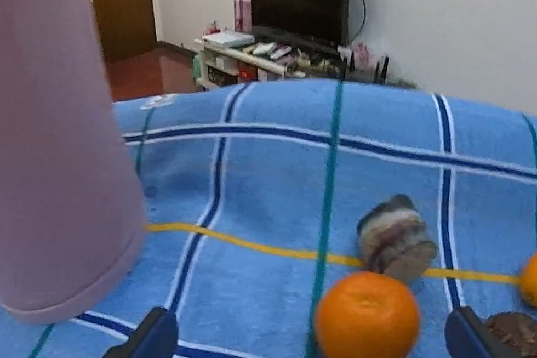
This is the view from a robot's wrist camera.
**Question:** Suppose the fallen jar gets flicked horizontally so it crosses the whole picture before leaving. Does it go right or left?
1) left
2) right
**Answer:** 1

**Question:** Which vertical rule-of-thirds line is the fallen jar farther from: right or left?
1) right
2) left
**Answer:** 2

